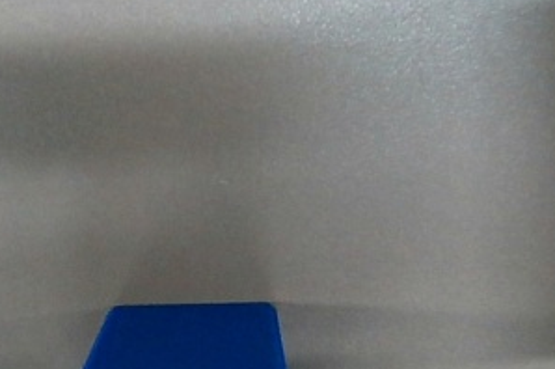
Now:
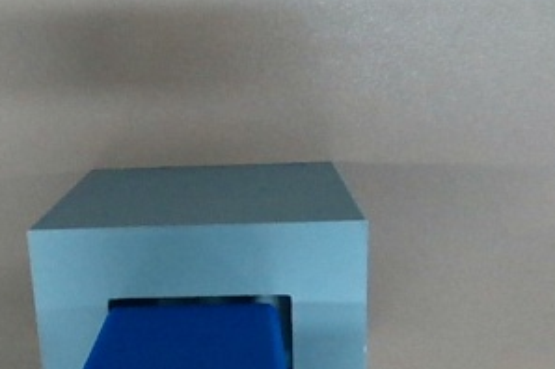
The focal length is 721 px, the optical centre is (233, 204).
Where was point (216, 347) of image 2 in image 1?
moved
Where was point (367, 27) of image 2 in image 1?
out of view
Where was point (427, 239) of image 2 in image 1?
out of view
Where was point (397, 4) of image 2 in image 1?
out of view
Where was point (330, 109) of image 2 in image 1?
out of view
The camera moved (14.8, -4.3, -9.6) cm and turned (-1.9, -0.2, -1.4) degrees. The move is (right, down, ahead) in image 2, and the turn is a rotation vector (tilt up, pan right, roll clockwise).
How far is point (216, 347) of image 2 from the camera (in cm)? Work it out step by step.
Same point in image 1: it moved, so can't triangulate
Estimated depth ≈ 16.9 cm
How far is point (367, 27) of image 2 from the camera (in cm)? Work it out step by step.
Same point in image 1: out of view, so can't triangulate
Estimated depth ≈ 25.6 cm
